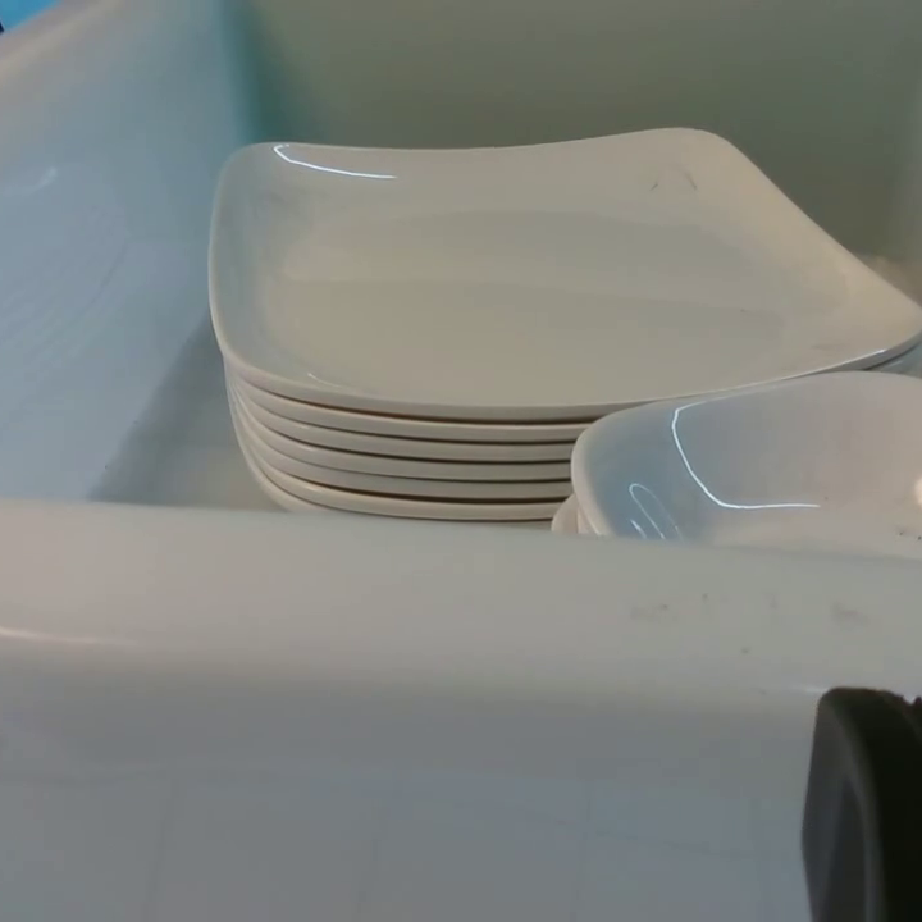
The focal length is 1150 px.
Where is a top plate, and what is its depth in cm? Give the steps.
Location: (573, 279)
Edges: (212, 290), (864, 265)
Apparent size = √((864 − 212)² + (290 − 265)²) = 652 px
Physical size ≈ 24.4 cm
Depth = focal length × physical size / apparent size = 1150 × 24.4 / 652 = 43.0 cm
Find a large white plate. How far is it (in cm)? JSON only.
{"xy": [430, 491], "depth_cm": 35.5}
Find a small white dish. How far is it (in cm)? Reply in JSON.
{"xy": [858, 462], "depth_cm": 31.3}
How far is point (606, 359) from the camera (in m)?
0.40
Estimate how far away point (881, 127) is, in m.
0.58
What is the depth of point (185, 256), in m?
0.51
